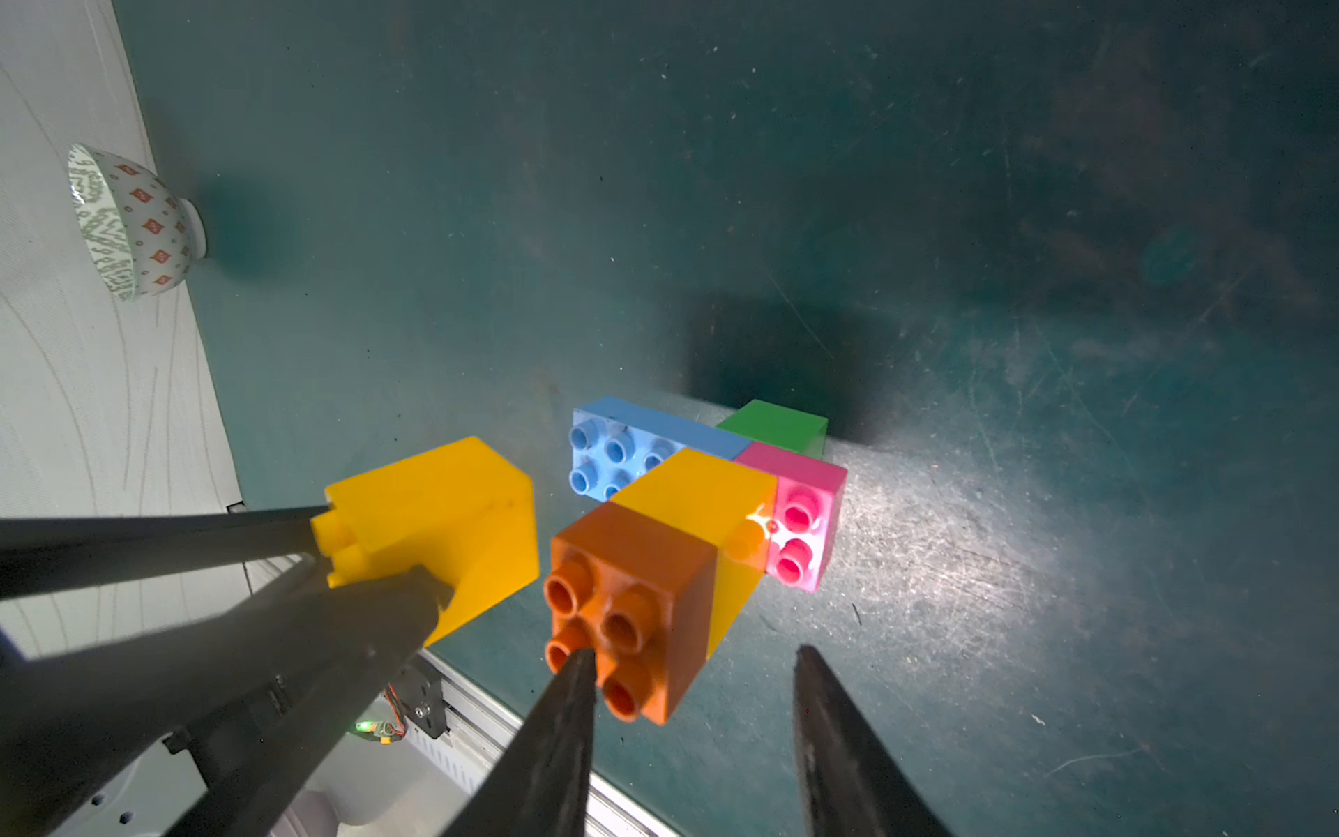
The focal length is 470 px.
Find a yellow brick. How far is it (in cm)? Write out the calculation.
Position in the image: (439, 510)
Opposite edges: (405, 460), (462, 624)
Size in pixels = √((462 - 405)² + (624 - 460)²) = 174 px
True size ≈ 4.4 cm
Distance from the camera = focal length × true size / size in pixels = 470 × 4.4 / 174 = 11.9 cm
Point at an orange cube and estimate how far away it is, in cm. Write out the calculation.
Position in the image: (630, 585)
Opposite edges: (548, 603), (710, 623)
Size in pixels = √((710 - 548)² + (623 - 603)²) = 163 px
True size ≈ 3.5 cm
Distance from the camera = focal length × true size / size in pixels = 470 × 3.5 / 163 = 10.1 cm
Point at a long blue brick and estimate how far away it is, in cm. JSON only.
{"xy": [625, 437], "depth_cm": 16.4}
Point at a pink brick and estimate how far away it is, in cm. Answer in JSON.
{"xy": [811, 483], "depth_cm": 13.3}
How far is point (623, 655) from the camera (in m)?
0.095
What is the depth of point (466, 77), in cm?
24.1
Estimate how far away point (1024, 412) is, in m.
0.152
